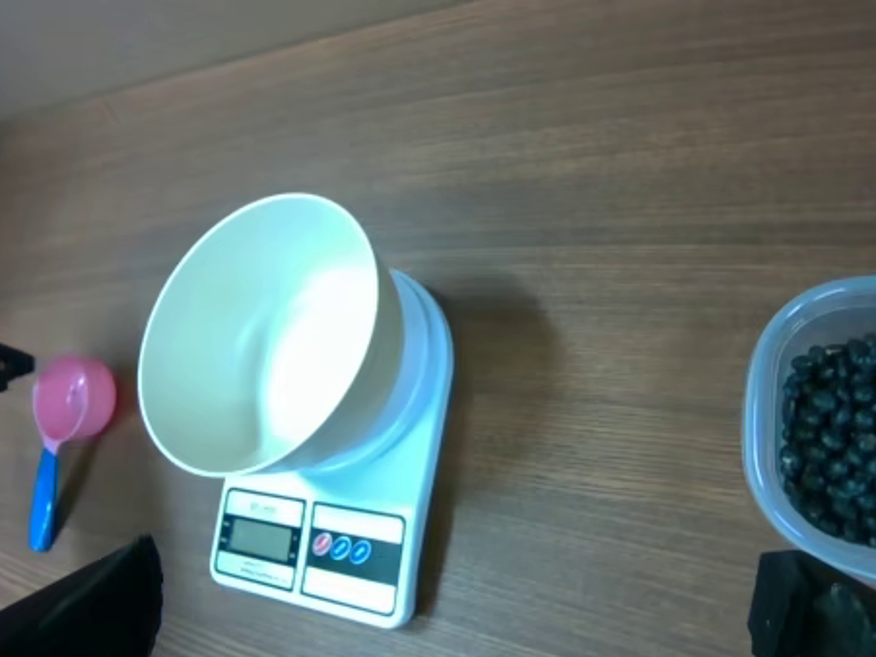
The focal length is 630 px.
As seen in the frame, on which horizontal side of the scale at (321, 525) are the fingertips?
Right.
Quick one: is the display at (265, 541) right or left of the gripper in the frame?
Left.
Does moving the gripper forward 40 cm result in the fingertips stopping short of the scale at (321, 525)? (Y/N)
N.
